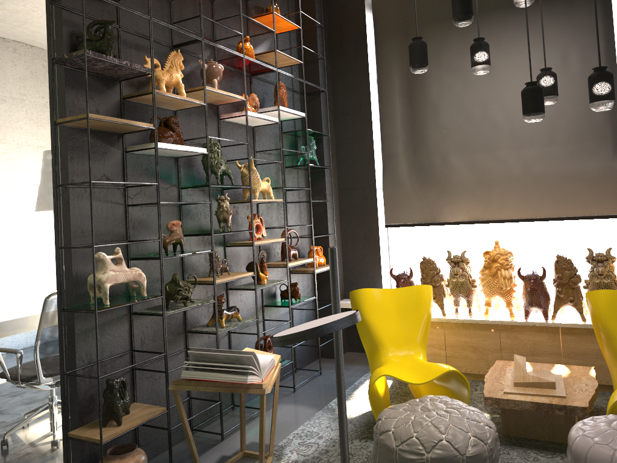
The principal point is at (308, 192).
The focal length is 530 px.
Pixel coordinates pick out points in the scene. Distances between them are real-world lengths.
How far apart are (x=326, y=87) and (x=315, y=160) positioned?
0.77 m

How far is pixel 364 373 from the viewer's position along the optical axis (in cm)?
490

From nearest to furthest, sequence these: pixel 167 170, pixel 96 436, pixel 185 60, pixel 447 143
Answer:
1. pixel 96 436
2. pixel 167 170
3. pixel 185 60
4. pixel 447 143

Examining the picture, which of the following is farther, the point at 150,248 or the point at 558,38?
the point at 558,38

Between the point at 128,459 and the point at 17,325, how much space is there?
945 millimetres

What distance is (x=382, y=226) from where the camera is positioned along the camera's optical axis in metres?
5.63

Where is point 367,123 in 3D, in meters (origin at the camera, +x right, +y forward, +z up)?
(0.62, 5.59, 0.72)

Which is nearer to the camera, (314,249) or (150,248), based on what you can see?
(150,248)

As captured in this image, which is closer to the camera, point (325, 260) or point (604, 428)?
point (604, 428)

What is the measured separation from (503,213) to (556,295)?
987 millimetres

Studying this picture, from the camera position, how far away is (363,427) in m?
3.66

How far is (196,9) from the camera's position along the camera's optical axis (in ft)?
13.4

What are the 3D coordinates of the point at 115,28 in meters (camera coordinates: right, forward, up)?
(-1.21, 3.35, 1.04)

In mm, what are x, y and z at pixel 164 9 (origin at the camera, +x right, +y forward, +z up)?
(-1018, 3760, 1294)

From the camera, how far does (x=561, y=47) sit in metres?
4.75

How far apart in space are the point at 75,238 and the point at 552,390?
2983 millimetres

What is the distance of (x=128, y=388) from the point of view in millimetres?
3030

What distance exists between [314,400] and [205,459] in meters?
1.17

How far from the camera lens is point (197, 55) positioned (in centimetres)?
405

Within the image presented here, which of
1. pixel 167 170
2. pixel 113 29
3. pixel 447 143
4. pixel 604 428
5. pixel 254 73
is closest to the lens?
pixel 604 428

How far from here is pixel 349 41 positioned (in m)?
5.70

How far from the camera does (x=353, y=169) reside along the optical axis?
5.66 m

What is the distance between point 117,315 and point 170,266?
0.53 metres
